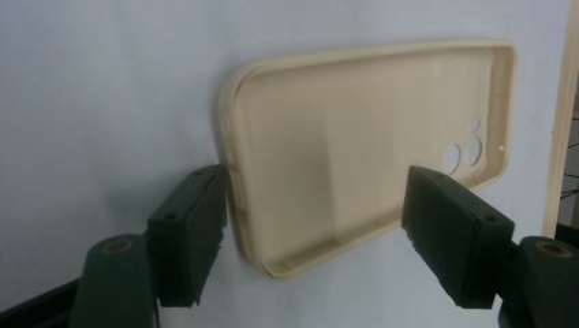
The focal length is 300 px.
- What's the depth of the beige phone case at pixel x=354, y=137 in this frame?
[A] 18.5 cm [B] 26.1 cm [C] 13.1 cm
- C
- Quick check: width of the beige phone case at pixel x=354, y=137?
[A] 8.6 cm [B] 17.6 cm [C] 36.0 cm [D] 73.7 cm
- A
